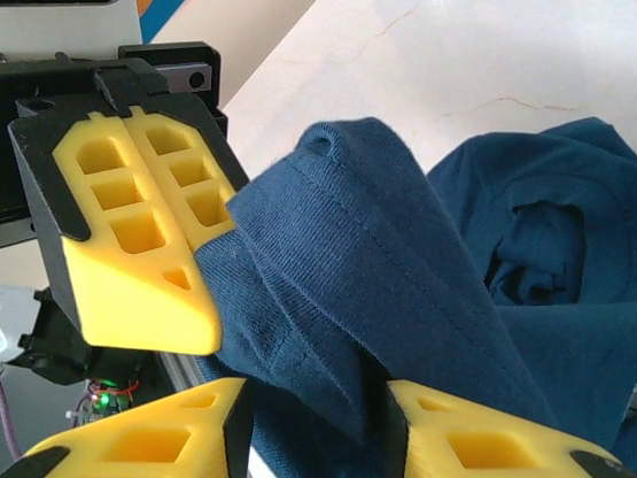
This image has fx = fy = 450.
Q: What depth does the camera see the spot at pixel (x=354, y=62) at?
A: around 0.577 metres
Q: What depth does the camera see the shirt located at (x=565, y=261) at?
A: around 0.293 metres
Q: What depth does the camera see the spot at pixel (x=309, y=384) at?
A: around 0.095 metres
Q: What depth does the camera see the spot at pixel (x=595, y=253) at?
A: around 0.276 metres
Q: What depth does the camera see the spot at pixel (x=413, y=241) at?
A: around 0.099 metres
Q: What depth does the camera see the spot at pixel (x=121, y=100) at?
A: around 0.123 metres
